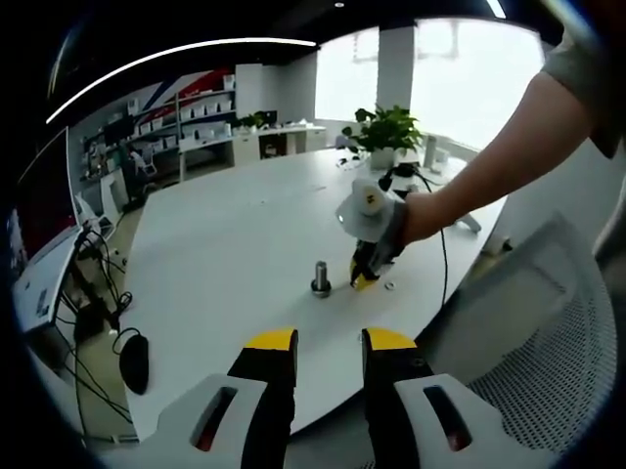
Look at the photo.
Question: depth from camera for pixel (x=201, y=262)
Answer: 0.43 metres.

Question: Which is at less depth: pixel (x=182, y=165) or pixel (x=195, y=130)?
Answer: Pixel (x=182, y=165).

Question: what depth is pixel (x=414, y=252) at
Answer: 0.47 metres.

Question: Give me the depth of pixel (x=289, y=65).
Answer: 3.93 metres.

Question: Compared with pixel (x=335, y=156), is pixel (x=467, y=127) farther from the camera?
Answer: Yes.

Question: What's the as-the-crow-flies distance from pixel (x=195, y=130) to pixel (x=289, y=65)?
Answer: 2.91 metres.

